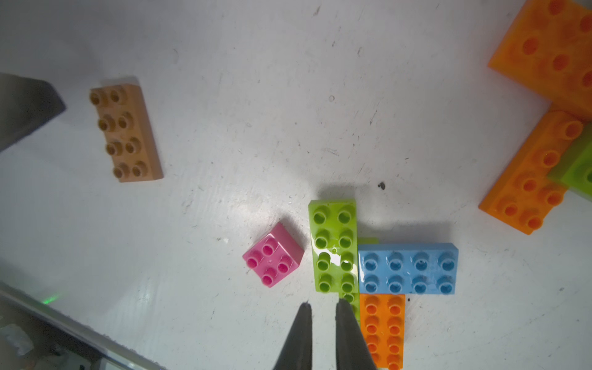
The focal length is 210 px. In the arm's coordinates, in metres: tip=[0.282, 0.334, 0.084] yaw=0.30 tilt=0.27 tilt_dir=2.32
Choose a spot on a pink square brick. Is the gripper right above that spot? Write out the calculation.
Pink square brick: at (273, 255)
Spot straight below the gripper: (318, 250)
Error right in the picture ≈ -0.032 m
Error up in the picture ≈ -0.006 m
Picture right, in the arm's axes = (cos(yaw), sin(yaw)) = (cos(0.30), sin(0.30)) = (0.955, 0.296)
Picture up, in the arm's axes = (-sin(yaw), cos(yaw)) = (-0.296, 0.955)
Move = error right × picture right + error up × picture up = -0.032 × (0.955, 0.296) + (-0.006) × (-0.296, 0.955) = (-0.029, -0.015) m
Target = tip + move = (0.282, 0.334) + (-0.029, -0.015) = (0.253, 0.319) m
Distance to move = √((-0.029)² + (-0.015)²) = 0.033 m
Lined up (within 0.02 m)? 0.033 ≥ 0.02, so no
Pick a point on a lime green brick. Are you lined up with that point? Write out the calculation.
Lime green brick: at (333, 247)
Spot straight below the gripper: (318, 250)
Error right in the picture ≈ 0.010 m
Error up in the picture ≈ 0.002 m
Picture right, in the arm's axes = (cos(yaw), sin(yaw)) = (cos(0.30), sin(0.30)) = (0.955, 0.296)
Picture up, in the arm's axes = (-sin(yaw), cos(yaw)) = (-0.296, 0.955)
Move = error right × picture right + error up × picture up = 0.010 × (0.955, 0.296) + 0.002 × (-0.296, 0.955) = (0.009, 0.005) m
Target = tip + move = (0.282, 0.334) + (0.009, 0.005) = (0.291, 0.339) m
Distance to move = √(0.009² + 0.005²) = 0.010 m
Lined up (within 0.02 m)? 0.010 < 0.02, so yes
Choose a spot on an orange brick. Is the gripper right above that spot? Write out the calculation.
Orange brick: at (382, 327)
Spot straight below the gripper: (318, 250)
Error right in the picture ≈ 0.049 m
Error up in the picture ≈ -0.060 m
Picture right, in the arm's axes = (cos(yaw), sin(yaw)) = (cos(0.30), sin(0.30)) = (0.955, 0.296)
Picture up, in the arm's axes = (-sin(yaw), cos(yaw)) = (-0.296, 0.955)
Move = error right × picture right + error up × picture up = 0.049 × (0.955, 0.296) + (-0.060) × (-0.296, 0.955) = (0.065, -0.043) m
Target = tip + move = (0.282, 0.334) + (0.065, -0.043) = (0.347, 0.291) m
Distance to move = √(0.065² + (-0.043)²) = 0.078 m
Lined up (within 0.02 m)? 0.078 ≥ 0.02, so no
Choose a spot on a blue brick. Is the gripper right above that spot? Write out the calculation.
Blue brick: at (407, 269)
Spot straight below the gripper: (318, 250)
Error right in the picture ≈ 0.060 m
Error up in the picture ≈ -0.010 m
Picture right, in the arm's axes = (cos(yaw), sin(yaw)) = (cos(0.30), sin(0.30)) = (0.955, 0.296)
Picture up, in the arm's axes = (-sin(yaw), cos(yaw)) = (-0.296, 0.955)
Move = error right × picture right + error up × picture up = 0.060 × (0.955, 0.296) + (-0.010) × (-0.296, 0.955) = (0.060, 0.008) m
Target = tip + move = (0.282, 0.334) + (0.060, 0.008) = (0.342, 0.342) m
Distance to move = √(0.060² + 0.008²) = 0.061 m
Lined up (within 0.02 m)? 0.061 ≥ 0.02, so no
